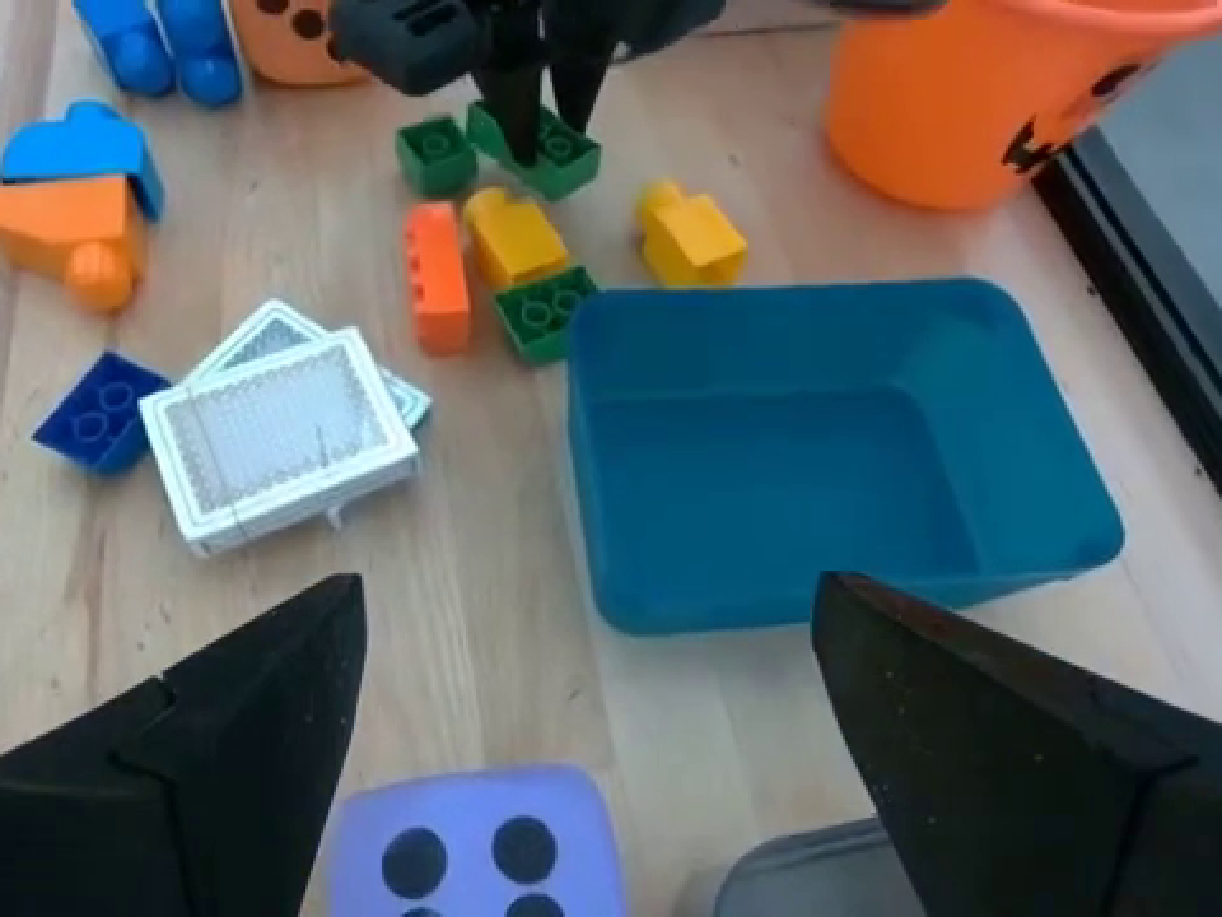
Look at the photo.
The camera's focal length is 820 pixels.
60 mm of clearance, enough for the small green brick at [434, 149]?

Yes

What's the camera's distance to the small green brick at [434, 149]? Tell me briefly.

Estimated at 414 mm.

